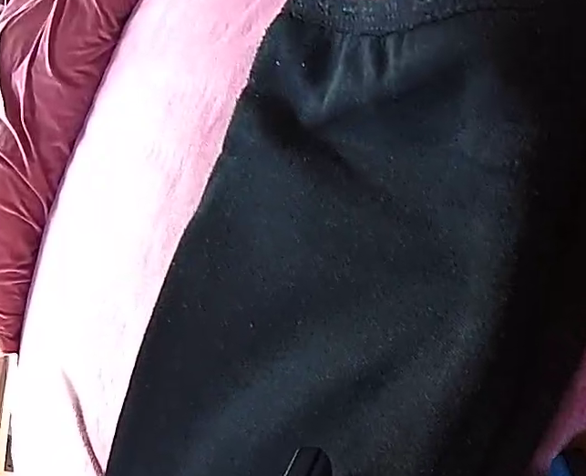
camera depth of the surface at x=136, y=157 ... 493mm
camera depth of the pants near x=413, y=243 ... 134mm
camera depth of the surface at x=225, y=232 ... 190mm
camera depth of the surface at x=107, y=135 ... 696mm
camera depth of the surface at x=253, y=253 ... 178mm
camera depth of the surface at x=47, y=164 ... 1085mm
